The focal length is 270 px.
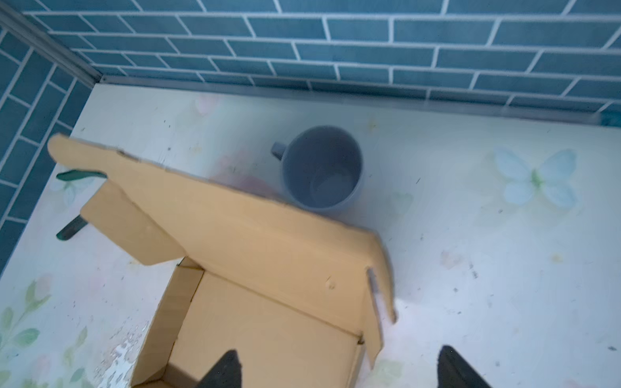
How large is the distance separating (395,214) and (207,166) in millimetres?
361

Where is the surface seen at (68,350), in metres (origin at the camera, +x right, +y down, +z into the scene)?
(-0.406, 0.246, 0.475)

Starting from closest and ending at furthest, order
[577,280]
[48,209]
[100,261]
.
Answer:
1. [577,280]
2. [100,261]
3. [48,209]

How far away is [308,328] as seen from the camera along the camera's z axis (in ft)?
1.250

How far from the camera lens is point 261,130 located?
53.0cm

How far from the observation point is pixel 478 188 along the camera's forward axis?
0.387 meters

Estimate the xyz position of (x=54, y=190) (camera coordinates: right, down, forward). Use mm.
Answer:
(-534, -5, 610)

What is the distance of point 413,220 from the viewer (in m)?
0.395

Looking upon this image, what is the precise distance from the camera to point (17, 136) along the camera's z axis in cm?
62.6

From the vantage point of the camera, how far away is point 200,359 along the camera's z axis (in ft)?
1.343

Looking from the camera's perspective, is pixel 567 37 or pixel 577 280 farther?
pixel 577 280

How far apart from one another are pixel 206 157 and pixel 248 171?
0.320 ft

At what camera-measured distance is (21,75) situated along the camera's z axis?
0.623 meters

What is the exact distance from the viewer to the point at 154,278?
0.479m

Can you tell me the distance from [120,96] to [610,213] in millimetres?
930

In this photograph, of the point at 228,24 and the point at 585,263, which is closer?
the point at 585,263

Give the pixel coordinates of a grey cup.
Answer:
(320, 167)

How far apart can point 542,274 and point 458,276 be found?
0.107m
